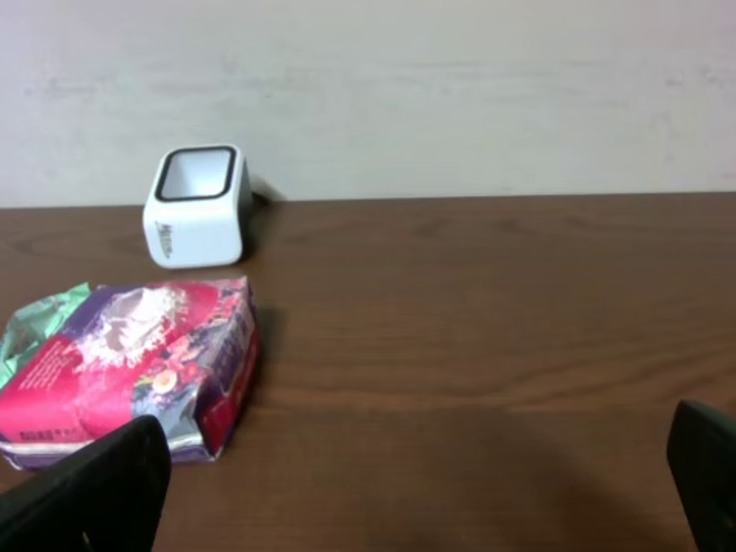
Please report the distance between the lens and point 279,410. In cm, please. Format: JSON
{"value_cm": 32.9}

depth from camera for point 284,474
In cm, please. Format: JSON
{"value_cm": 28.6}

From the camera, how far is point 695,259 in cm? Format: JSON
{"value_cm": 43.7}

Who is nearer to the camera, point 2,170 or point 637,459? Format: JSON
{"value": "point 637,459"}

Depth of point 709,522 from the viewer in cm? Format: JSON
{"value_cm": 7.9}

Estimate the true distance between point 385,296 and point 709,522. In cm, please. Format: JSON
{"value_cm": 35.3}

